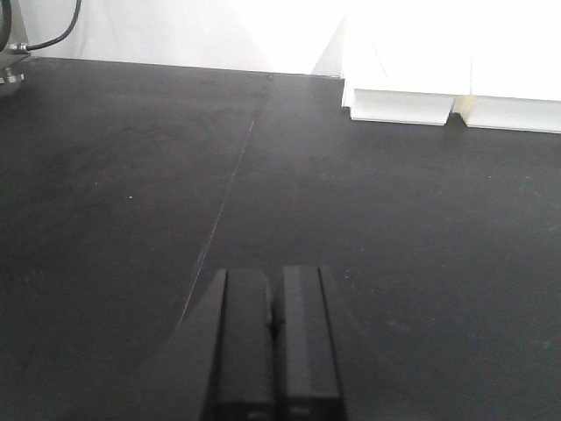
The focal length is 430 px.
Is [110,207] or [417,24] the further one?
[417,24]

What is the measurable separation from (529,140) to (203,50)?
21.54 inches

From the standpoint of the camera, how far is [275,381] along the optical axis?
0.249ft

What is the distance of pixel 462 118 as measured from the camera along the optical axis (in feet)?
2.087

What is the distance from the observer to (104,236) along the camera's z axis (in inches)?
15.27

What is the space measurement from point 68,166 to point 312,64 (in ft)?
1.533

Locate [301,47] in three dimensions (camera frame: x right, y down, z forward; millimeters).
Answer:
(55, -255, 769)

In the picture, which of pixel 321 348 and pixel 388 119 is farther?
pixel 388 119

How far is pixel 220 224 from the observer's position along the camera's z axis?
16.11 inches

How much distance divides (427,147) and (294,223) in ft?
0.802

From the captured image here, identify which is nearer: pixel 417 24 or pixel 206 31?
pixel 417 24

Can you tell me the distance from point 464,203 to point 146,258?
1.049 ft

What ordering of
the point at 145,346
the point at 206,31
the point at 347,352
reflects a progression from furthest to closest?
the point at 206,31 > the point at 145,346 > the point at 347,352

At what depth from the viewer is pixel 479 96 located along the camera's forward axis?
558mm

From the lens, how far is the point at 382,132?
59.1 centimetres

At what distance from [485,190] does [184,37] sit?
1.868 feet

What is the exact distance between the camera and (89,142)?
1.773 ft

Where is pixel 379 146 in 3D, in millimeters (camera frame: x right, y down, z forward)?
(142, -59, 557)

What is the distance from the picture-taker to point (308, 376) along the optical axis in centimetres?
7.3

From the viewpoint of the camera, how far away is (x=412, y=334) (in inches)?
12.06

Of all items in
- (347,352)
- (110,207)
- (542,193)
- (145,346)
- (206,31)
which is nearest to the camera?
(347,352)

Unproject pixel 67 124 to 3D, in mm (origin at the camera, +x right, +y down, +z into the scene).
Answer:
(-270, -89, 581)

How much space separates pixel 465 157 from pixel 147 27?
581 millimetres
